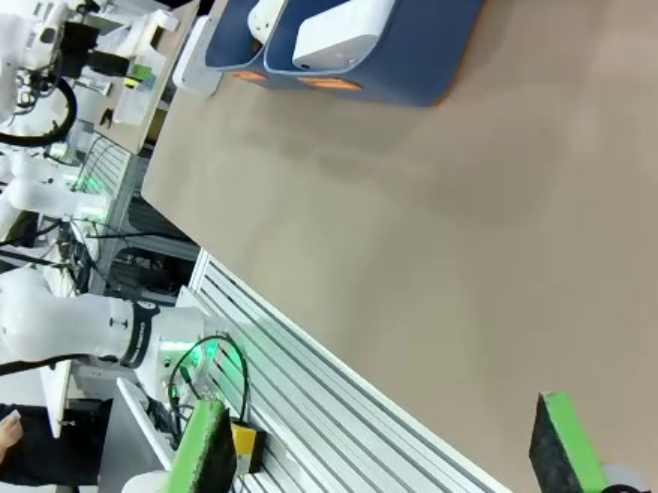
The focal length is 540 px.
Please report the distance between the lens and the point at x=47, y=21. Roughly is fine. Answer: 721 mm
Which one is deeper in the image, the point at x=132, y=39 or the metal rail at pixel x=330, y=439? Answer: The point at x=132, y=39
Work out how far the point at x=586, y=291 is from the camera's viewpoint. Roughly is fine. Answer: 318 mm
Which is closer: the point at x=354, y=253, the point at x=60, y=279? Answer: The point at x=354, y=253
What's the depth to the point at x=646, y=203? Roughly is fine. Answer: 297 mm
